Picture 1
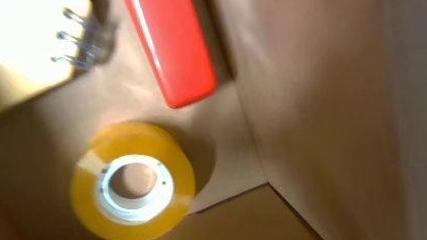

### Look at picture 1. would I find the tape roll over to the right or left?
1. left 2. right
1

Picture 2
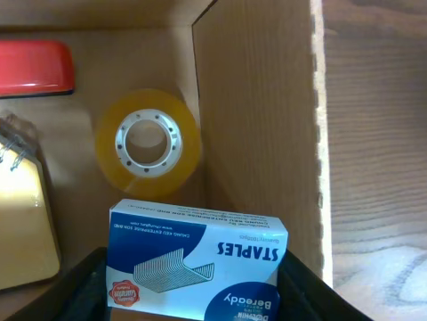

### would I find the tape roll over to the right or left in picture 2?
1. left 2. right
1

